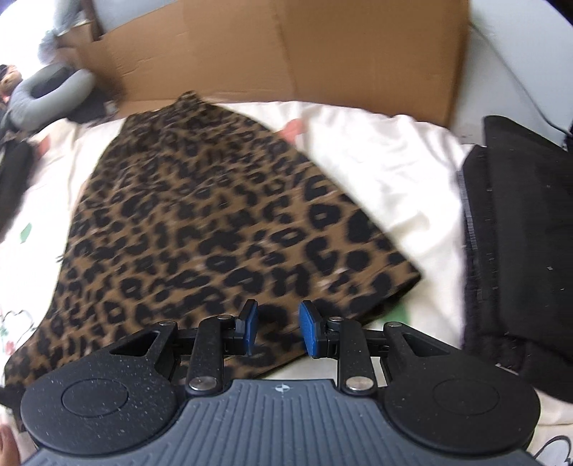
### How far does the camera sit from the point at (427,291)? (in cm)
18.2 centimetres.

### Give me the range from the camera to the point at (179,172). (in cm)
28.3 centimetres.

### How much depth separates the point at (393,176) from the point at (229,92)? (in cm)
18.7 centimetres.

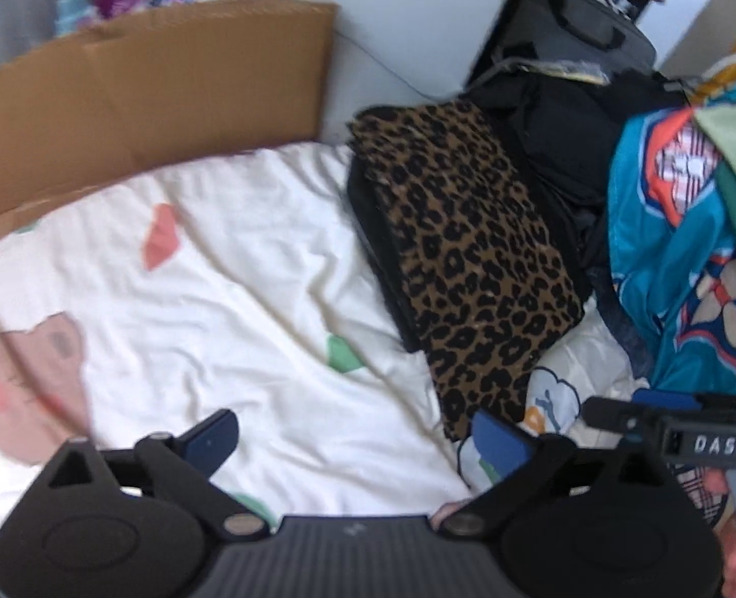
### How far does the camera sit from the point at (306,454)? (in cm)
30.2 centimetres.

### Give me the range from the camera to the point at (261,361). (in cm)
32.8 centimetres.

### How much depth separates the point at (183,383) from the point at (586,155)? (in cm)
11.7 centimetres.

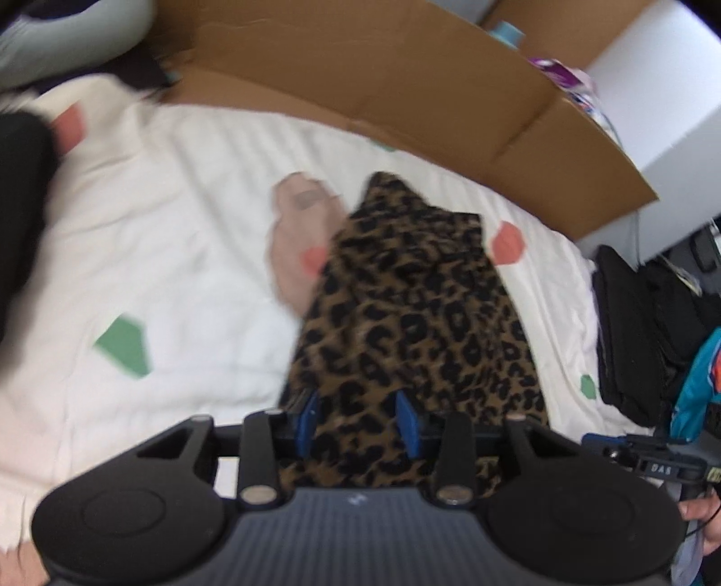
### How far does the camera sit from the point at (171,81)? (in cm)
30.3 centimetres.

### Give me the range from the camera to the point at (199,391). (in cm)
22.4 centimetres.

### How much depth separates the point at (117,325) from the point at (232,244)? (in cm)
6.5 centimetres.

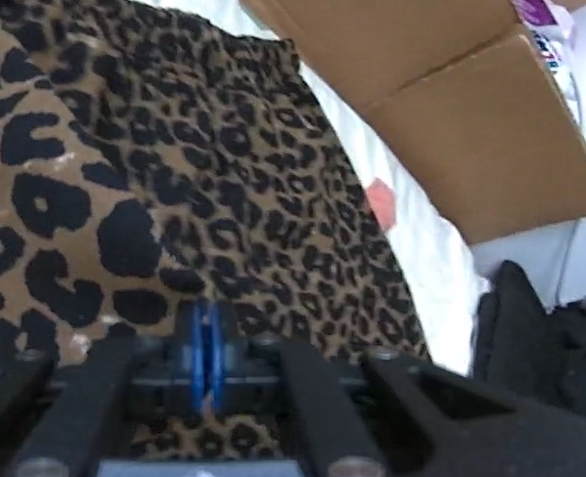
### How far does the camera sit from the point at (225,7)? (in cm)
43.1 centimetres.

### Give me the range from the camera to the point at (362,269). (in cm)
46.0 centimetres.

